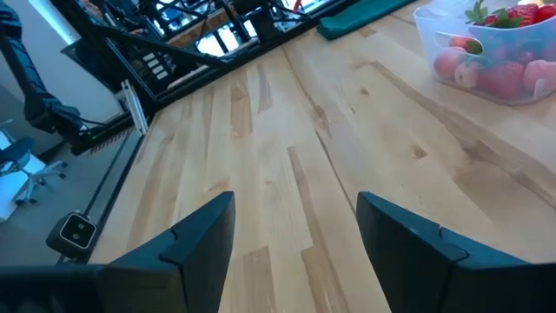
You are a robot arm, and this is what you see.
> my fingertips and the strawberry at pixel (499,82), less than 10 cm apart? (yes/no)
No.
